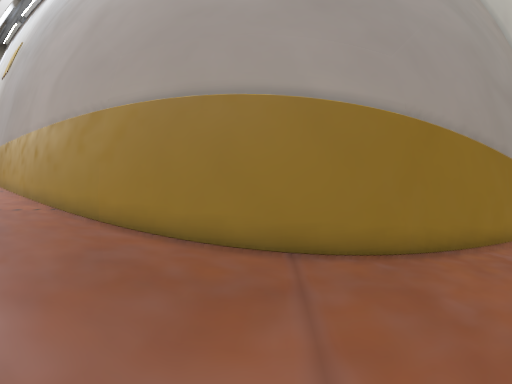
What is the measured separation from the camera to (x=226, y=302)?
0.115 metres

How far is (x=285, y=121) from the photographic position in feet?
0.859

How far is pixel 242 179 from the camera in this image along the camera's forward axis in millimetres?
264

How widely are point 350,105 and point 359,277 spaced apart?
0.759 ft

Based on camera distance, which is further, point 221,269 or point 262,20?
point 262,20

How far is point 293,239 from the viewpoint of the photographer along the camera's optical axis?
254 mm

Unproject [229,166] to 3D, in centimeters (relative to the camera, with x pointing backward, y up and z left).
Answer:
(-26.7, 3.4, 3.6)

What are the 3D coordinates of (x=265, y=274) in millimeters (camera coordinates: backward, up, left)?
(-173, -75, -9)

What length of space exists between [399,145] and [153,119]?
0.389 meters

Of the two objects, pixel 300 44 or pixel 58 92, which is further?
pixel 58 92

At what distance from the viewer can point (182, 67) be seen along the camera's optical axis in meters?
0.315

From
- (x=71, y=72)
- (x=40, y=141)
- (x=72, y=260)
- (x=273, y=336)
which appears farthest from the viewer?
(x=71, y=72)

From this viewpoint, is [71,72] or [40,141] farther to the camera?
[71,72]

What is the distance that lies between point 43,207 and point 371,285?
0.623 meters

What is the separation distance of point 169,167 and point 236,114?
0.124 meters

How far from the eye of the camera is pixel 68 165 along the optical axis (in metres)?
0.305

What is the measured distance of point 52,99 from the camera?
14.63 inches

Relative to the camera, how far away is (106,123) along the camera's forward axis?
0.968 feet

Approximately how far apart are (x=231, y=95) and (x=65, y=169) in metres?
0.406

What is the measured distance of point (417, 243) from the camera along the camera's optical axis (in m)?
0.234

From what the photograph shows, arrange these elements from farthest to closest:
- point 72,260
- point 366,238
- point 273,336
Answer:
point 366,238 > point 72,260 > point 273,336

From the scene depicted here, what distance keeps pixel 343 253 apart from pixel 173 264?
0.212m

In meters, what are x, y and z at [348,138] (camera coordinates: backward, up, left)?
(-0.252, 0.074, -0.129)
